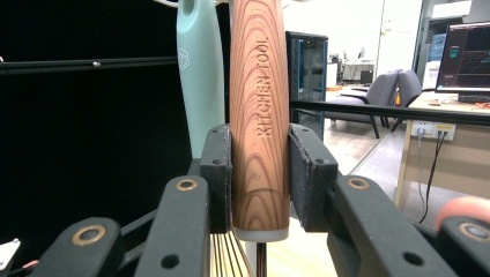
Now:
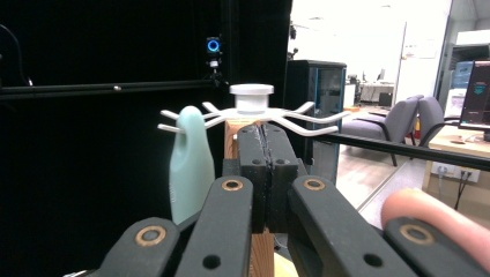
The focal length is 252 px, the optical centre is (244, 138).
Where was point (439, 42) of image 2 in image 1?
[416, 15]
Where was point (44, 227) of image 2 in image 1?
[33, 211]
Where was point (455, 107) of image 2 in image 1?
[432, 80]
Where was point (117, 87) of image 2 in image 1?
[96, 63]
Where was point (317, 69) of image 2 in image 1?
[299, 41]
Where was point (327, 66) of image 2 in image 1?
[309, 38]
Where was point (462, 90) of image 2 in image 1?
[438, 62]
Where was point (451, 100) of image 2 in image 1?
[428, 73]
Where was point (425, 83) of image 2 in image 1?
[404, 58]
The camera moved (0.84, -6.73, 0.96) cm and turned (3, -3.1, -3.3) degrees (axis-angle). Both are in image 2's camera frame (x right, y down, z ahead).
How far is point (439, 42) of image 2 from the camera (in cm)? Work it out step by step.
In image 1: (416, 15)
Lens distortion: small
With the camera's turn undone = (416, 15) rotated by (-3, 3.1, 3.3) degrees = (439, 37)
Parallax in y = 37 - 42 = -5 px, too small to triangulate
Estimated depth ~ 345.6 cm
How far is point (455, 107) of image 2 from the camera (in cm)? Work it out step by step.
In image 1: (432, 80)
Lens distortion: small
With the camera's turn undone = (432, 80) rotated by (-3, 3.1, 3.3) degrees = (455, 103)
Parallax in y = 103 - 107 = -4 px, too small to triangulate
Estimated depth ~ 346.8 cm
